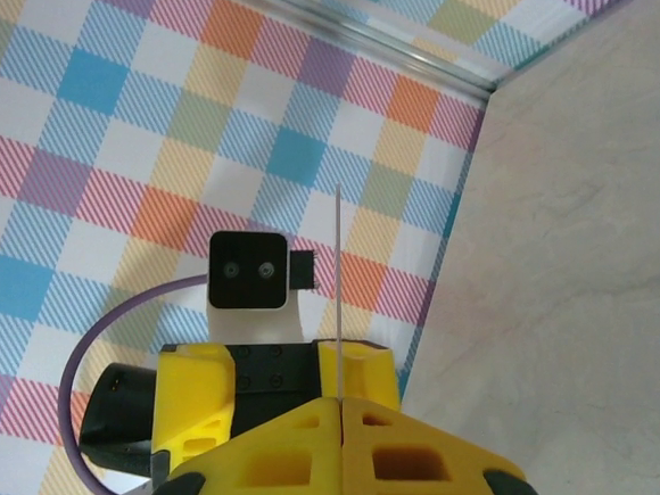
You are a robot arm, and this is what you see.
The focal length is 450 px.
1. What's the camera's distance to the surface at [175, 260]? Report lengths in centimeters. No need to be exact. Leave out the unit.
75
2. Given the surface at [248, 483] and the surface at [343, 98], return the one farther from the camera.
surface at [343, 98]
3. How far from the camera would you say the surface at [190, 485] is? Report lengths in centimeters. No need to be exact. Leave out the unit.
6
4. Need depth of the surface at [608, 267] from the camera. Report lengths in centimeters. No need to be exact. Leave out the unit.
42
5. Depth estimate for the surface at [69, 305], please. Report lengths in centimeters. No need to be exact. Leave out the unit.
71
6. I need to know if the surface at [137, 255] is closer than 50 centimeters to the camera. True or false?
False.
